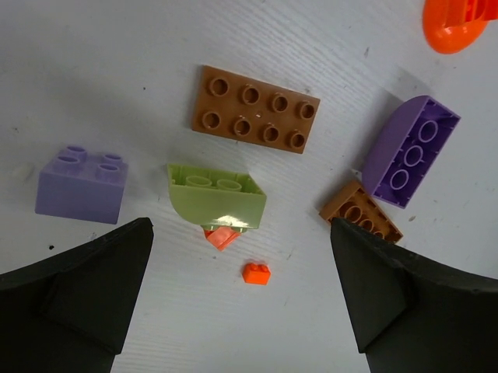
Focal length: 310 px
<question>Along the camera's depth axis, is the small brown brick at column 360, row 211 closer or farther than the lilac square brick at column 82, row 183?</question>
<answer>farther</answer>
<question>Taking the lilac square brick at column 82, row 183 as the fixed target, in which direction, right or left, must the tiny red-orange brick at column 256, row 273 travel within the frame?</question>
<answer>left</answer>
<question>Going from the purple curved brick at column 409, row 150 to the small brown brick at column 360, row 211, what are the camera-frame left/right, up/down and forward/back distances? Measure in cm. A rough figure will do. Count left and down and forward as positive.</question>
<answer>[+2, +4, +1]</answer>
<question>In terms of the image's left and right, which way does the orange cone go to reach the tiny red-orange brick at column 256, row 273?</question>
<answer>left</answer>
